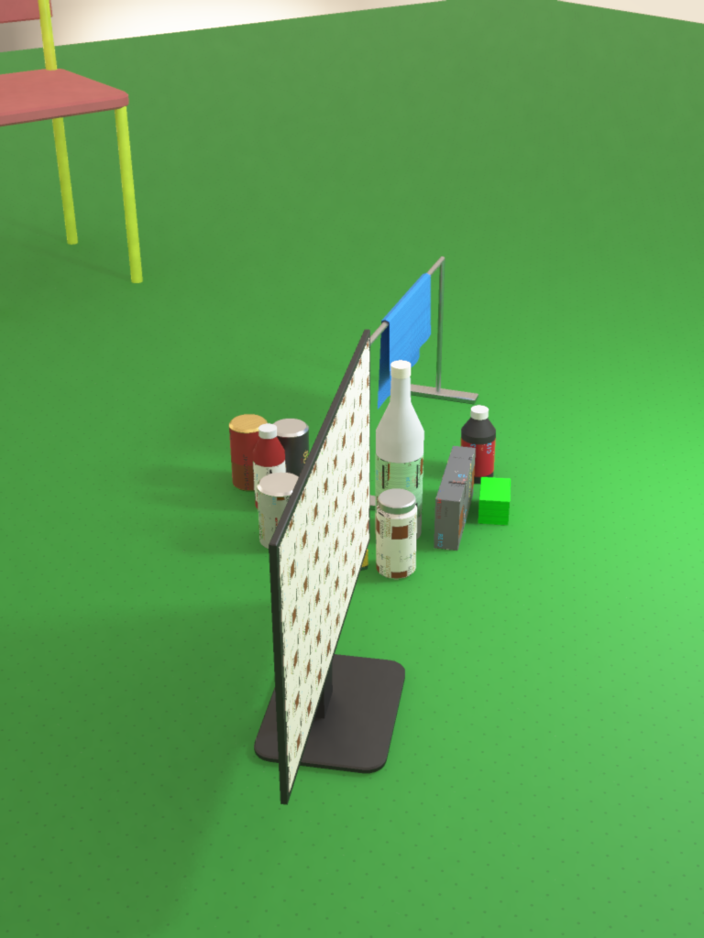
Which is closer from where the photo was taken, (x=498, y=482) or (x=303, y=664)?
(x=303, y=664)

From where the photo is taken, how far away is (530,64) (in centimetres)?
549.5

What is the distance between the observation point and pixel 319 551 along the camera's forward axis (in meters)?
1.37

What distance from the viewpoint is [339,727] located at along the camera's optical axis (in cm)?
154.8

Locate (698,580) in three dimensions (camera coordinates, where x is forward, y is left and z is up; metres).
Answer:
(1.854, -0.534, -0.172)

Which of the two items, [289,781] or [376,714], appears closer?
[289,781]

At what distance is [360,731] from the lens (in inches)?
60.69

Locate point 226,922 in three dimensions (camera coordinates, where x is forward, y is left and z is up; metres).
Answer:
(1.291, 0.135, -0.488)

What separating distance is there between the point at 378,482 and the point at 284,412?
0.50 meters

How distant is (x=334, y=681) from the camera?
1630mm

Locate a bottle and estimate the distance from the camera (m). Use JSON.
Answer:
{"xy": [480, 441], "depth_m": 2.077}

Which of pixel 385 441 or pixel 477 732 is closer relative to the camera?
pixel 477 732

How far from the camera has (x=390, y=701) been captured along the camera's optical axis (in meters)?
1.59

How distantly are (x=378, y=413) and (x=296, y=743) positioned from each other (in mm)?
1122

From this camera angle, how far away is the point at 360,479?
1.64 m

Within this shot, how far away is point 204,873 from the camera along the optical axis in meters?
1.35

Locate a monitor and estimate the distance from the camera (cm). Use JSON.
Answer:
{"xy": [320, 603], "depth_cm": 140.5}

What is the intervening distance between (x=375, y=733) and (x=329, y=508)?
322mm

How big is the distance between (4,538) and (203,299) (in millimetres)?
1097
